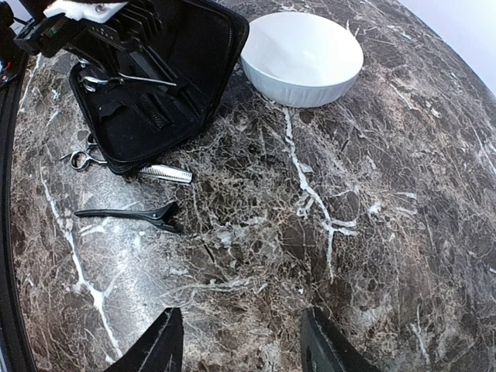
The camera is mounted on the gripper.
Current distance from fingertips to the black case @ (136,120)? Use centimeters. A rough figure will do. Don't use digits.
twenty-four centimetres
Is the gap between the fingertips and the white bowl @ (302,60) smaller than 10 centimetres? (yes/no)
no
How far is the toothed silver blade @ (159,170) laterally from where the fingertips are? Use centimeters. A rough figure will do. Don't use digits.
left eight centimetres
Still short of the toothed silver blade @ (159,170) after the jaws advance 20 centimetres straight ahead? (yes/no)
no
